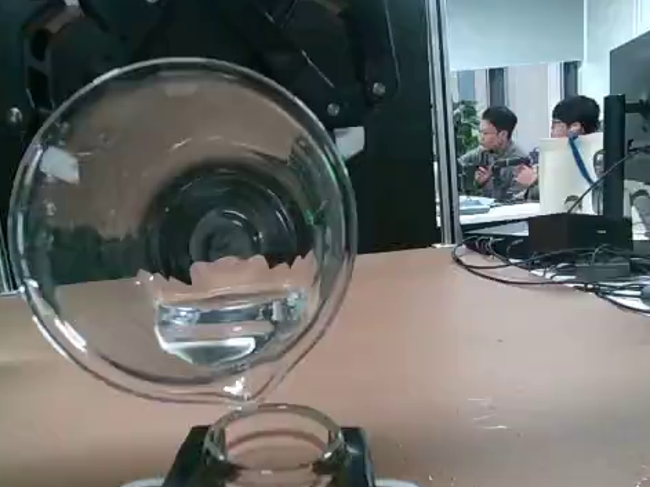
point (x=418, y=57) depth (from camera) ... 1374 mm.
point (x=40, y=109) depth (from camera) ... 261 mm.
point (x=387, y=414) depth (from camera) ... 484 mm.
point (x=243, y=377) depth (from camera) ... 188 mm.
